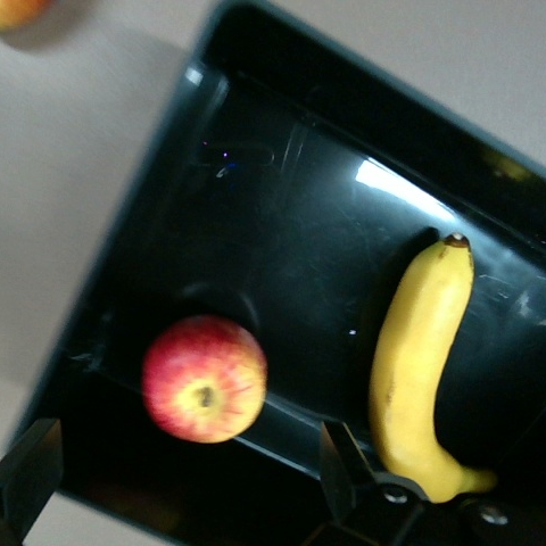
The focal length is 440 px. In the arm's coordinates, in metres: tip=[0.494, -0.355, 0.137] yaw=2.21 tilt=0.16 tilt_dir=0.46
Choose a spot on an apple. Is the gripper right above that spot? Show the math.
Apple: pixel (205, 379)
Going straight down, the gripper lands at: (203, 359)
Gap right in the image ~ 0.001 m
Gap up in the image ~ -0.011 m
Image right, in the arm's axes = (cos(yaw), sin(yaw)) = (cos(2.21), sin(2.21)) = (-0.597, 0.803)
Image up, in the arm's axes = (-sin(yaw), cos(yaw)) = (-0.803, -0.597)
Move = gap right * image right + gap up * image up = 0.001 * (-0.597, 0.803) + (-0.011) * (-0.803, -0.597) = (0.008, 0.007) m
Target = tip + move = (0.494, -0.355) + (0.008, 0.007) = (0.502, -0.348) m
Length of the move = sqrt(0.008**2 + 0.007**2) = 0.011 m
Lined up (within 0.02 m)? 0.011 < 0.02, so yes
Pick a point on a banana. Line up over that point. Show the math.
Banana: pixel (418, 354)
Going straight down, the gripper lands at: (203, 359)
Gap right in the image ~ 0.126 m
Gap up in the image ~ -0.009 m
Image right, in the arm's axes = (cos(yaw), sin(yaw)) = (cos(2.21), sin(2.21)) = (-0.597, 0.803)
Image up, in the arm's axes = (-sin(yaw), cos(yaw)) = (-0.803, -0.597)
Move = gap right * image right + gap up * image up = 0.126 * (-0.597, 0.803) + (-0.009) * (-0.803, -0.597) = (-0.068, 0.107) m
Target = tip + move = (0.494, -0.355) + (-0.068, 0.107) = (0.426, -0.248) m
Length of the move = sqrt((-0.068)**2 + 0.107**2) = 0.127 m
Lined up before the move (within 0.02 m)? 0.127 >= 0.02, so no
